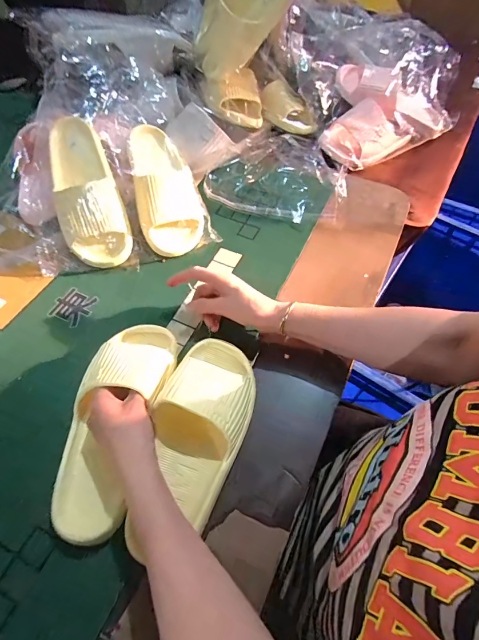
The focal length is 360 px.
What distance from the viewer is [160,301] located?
0.554m

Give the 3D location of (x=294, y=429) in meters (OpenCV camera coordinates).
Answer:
(0.070, 0.137, 0.452)

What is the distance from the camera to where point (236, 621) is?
273 millimetres

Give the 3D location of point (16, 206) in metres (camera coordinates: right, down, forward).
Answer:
(-0.378, -0.191, 0.606)

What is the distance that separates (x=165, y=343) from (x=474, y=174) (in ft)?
3.692

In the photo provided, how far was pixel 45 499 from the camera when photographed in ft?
1.348

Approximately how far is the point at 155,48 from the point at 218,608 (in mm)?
856

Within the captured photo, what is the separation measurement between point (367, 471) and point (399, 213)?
0.494 m

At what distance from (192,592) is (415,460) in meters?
0.199

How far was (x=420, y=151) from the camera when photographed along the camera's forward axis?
30.67 inches

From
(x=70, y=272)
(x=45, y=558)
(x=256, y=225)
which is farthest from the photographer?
(x=256, y=225)

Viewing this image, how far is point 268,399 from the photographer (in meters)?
0.467

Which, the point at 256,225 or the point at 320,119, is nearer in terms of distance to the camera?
the point at 256,225

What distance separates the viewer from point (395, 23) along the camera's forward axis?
76.9 cm

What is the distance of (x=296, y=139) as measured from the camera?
72.0 cm

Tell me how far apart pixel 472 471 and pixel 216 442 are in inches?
10.53

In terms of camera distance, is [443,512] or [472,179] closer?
[443,512]

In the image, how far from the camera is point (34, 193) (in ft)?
1.968

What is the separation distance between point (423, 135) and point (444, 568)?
851 millimetres

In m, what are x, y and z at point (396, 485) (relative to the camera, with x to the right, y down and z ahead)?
(0.112, 0.118, 0.254)

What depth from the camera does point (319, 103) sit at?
0.727 metres

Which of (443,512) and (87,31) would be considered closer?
(443,512)

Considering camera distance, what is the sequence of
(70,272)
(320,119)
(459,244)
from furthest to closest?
(459,244)
(320,119)
(70,272)
